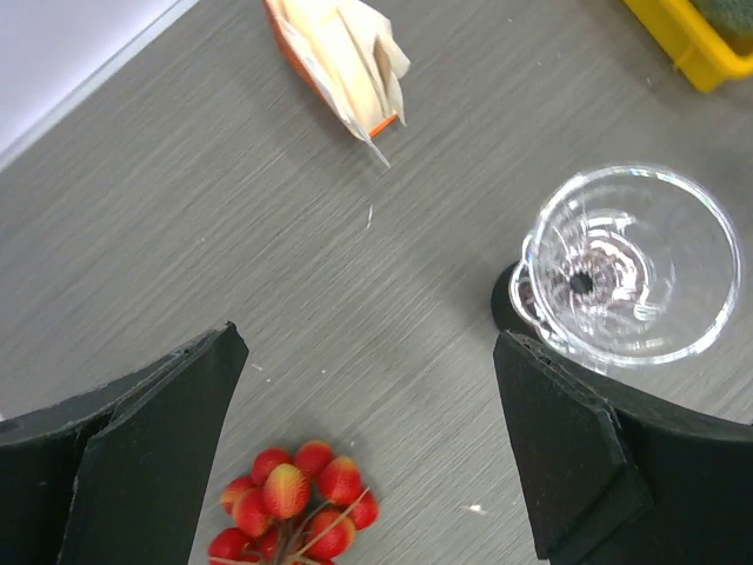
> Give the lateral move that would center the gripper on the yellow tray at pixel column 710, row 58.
Right: 29.7 centimeters
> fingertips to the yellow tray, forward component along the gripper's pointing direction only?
32.4 centimeters
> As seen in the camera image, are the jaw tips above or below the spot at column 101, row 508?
Above
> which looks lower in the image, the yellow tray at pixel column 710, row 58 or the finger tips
The finger tips
